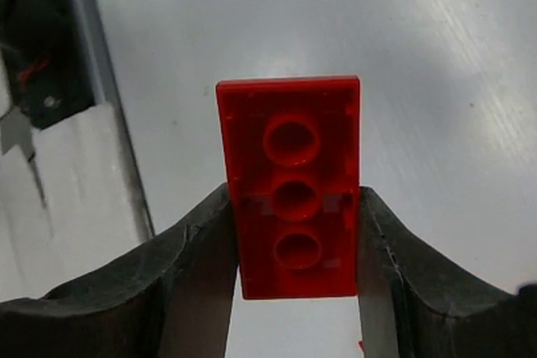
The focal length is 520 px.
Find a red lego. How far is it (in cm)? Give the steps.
Pixel: (289, 131)
Edges: (229, 190), (358, 186)
Size in the image = √((358 − 229)² + (190 − 186)²) = 129 px
Physical size ≈ 3.1 cm
Depth = focal length × physical size / size in the image = 520 × 3.1 / 129 = 12.5 cm
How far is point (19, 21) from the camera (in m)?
0.462
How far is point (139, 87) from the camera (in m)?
0.480
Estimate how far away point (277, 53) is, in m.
0.442
